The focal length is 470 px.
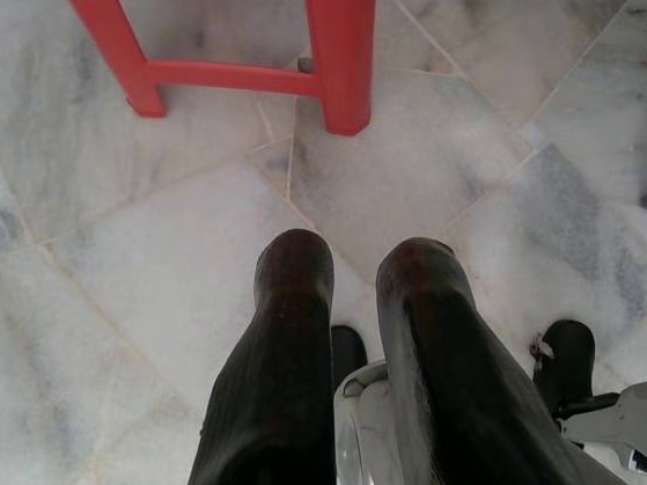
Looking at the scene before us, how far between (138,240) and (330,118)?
0.309 metres

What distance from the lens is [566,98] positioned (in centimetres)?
66.8

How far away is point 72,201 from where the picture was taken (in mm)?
646

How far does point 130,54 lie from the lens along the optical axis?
0.512 metres

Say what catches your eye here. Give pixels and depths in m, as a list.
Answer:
- marble floor [88, 258]: 0.637 m

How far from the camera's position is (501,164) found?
0.656m

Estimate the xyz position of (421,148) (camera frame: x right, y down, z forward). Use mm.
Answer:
(138, -132, 657)

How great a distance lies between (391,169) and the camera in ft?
2.143

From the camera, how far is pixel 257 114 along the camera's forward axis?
660 mm

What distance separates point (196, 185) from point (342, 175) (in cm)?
20.3

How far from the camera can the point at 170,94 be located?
2.173 ft

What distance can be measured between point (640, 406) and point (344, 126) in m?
0.448

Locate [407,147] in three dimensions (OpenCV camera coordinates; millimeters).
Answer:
(119, -133, 657)

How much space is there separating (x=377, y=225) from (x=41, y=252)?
1.525ft

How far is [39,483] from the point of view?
0.606 meters
